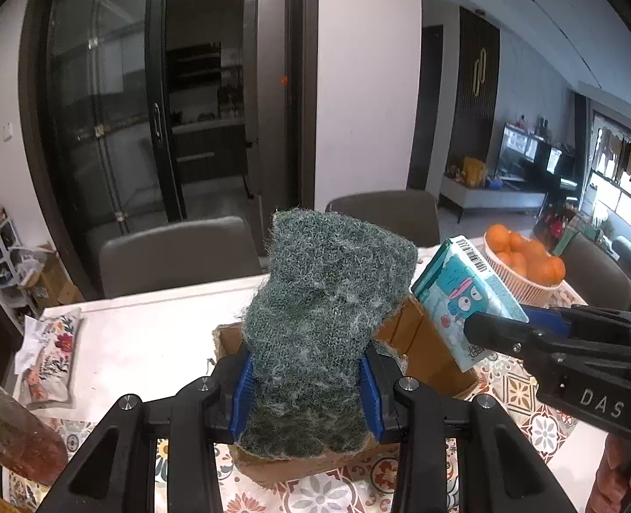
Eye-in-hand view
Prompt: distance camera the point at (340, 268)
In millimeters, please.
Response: ~99 mm

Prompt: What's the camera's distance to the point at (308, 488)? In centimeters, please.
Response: ~23.4 cm

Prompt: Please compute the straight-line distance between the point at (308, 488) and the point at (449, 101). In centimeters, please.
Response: ~304.0 cm

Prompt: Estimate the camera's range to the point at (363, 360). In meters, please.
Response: ~0.093 m

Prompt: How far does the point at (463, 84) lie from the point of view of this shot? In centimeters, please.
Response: ~196.8 cm

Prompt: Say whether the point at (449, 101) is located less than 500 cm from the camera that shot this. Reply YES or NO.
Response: YES

